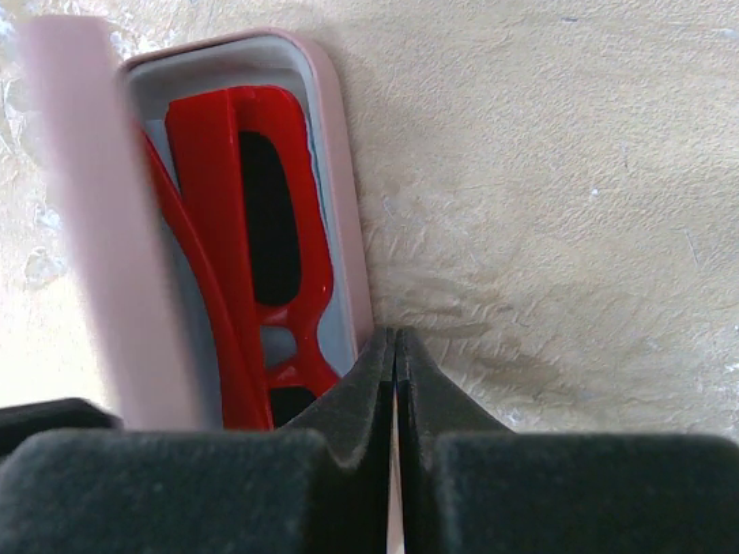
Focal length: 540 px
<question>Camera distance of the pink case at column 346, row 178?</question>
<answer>0.142 m</answer>
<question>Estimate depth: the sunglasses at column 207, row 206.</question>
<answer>0.144 m</answer>
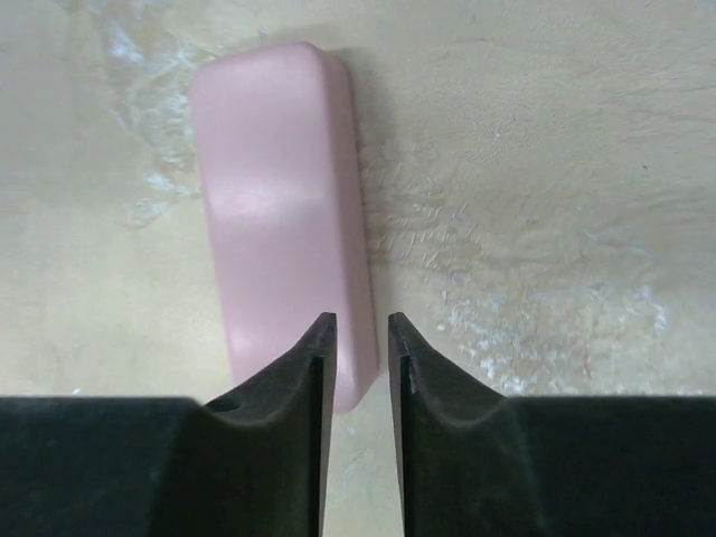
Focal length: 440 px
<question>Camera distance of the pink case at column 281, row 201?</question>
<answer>0.188 m</answer>
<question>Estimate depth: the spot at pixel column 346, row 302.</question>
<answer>0.189 m</answer>
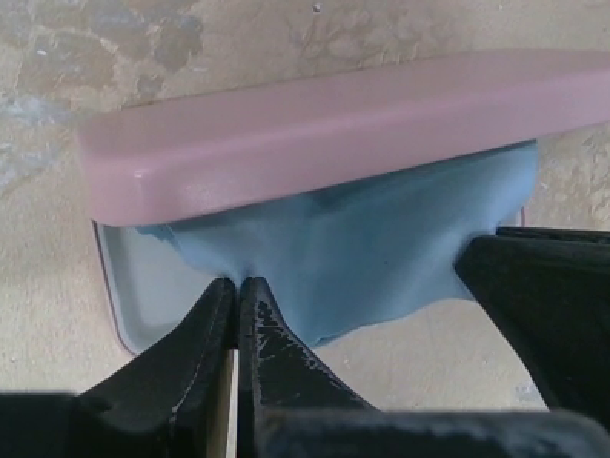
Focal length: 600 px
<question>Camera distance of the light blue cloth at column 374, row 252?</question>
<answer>0.158 m</answer>
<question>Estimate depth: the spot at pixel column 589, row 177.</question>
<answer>0.274 m</answer>
